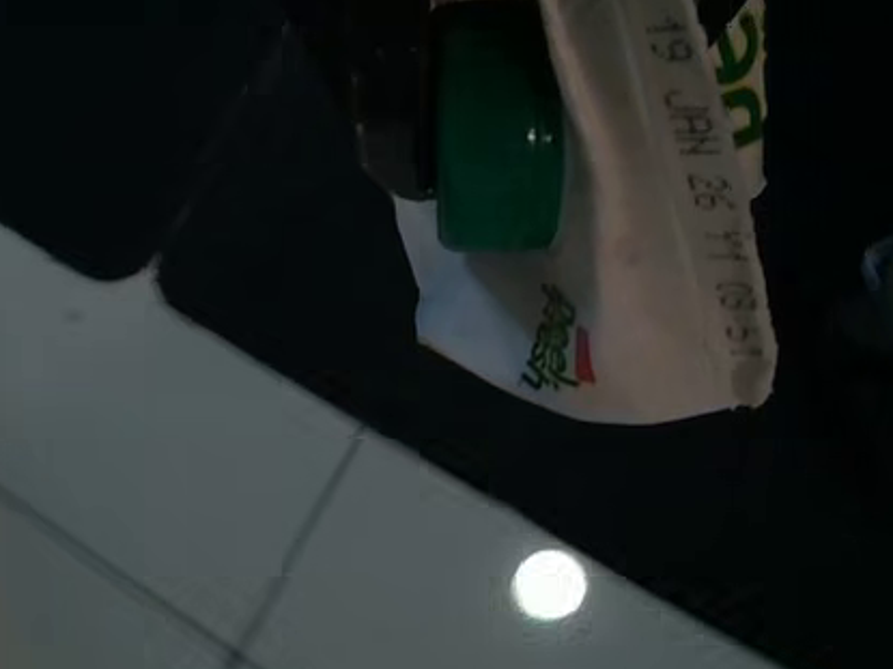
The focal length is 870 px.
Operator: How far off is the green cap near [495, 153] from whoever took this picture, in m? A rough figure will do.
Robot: 0.08
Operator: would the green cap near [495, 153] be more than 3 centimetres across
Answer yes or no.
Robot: No
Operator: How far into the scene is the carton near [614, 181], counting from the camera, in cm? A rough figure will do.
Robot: 7
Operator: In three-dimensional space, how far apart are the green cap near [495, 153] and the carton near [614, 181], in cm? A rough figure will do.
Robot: 1
